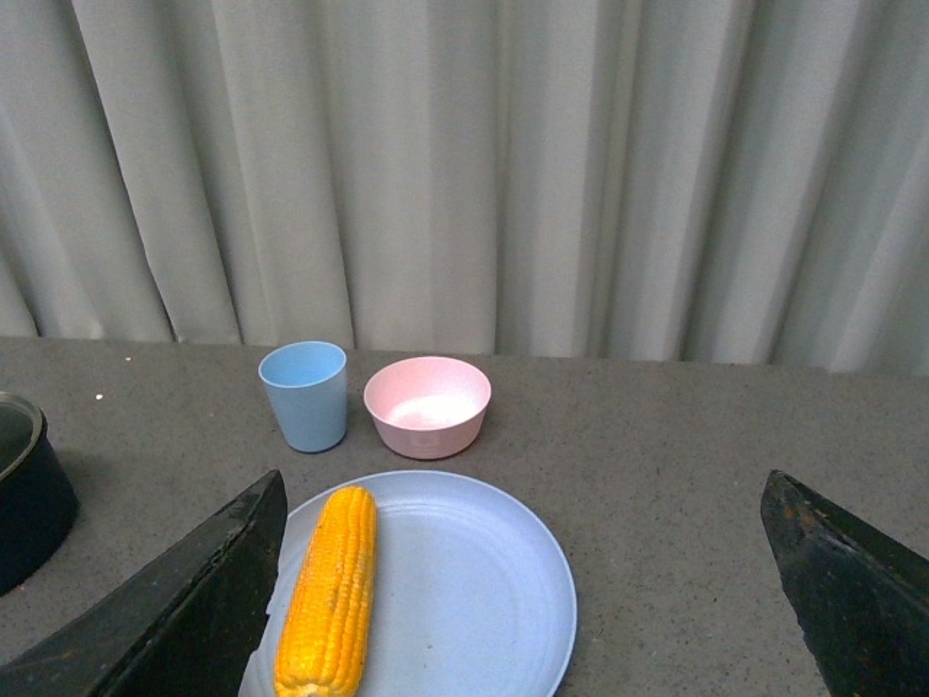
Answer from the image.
> How far are the pincers' tips from the plate near 465,596?
32.7 centimeters
